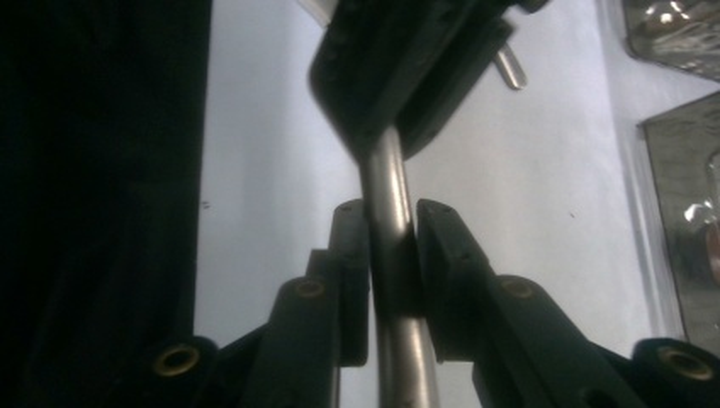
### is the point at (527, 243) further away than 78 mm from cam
yep

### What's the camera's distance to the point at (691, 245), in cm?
The depth is 21.1 cm.

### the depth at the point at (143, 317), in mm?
Roughly 146 mm from the viewpoint.

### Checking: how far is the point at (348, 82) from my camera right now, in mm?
75 mm, roughly.

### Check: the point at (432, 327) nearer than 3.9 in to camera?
yep

